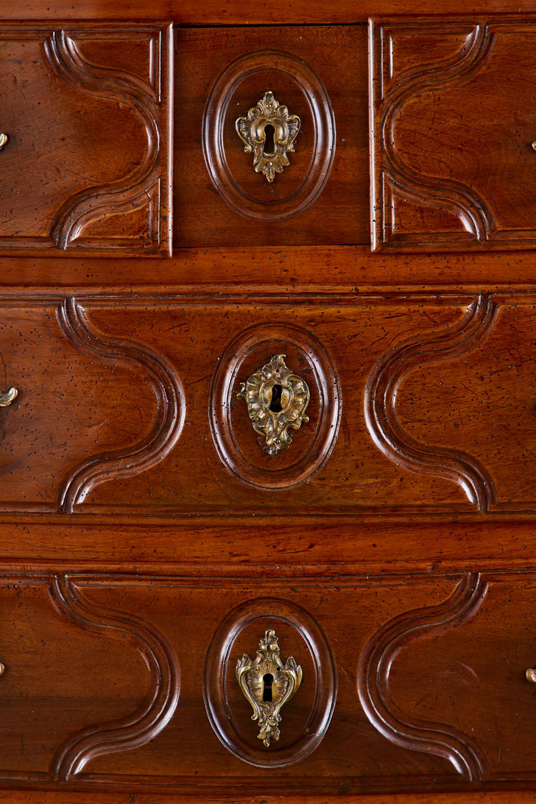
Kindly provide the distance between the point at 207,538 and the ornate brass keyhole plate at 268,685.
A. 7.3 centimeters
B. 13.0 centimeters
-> B
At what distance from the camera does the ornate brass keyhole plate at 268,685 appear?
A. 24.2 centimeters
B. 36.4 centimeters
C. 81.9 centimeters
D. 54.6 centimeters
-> C
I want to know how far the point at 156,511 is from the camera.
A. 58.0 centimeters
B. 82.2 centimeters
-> B
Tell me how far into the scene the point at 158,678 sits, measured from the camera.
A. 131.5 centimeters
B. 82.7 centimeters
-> B
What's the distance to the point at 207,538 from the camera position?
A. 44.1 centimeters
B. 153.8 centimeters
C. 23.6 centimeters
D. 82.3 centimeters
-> D
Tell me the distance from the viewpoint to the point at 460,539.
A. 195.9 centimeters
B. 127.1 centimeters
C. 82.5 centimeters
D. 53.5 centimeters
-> C
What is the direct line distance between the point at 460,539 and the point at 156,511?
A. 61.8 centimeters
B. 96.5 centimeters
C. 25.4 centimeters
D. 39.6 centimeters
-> C
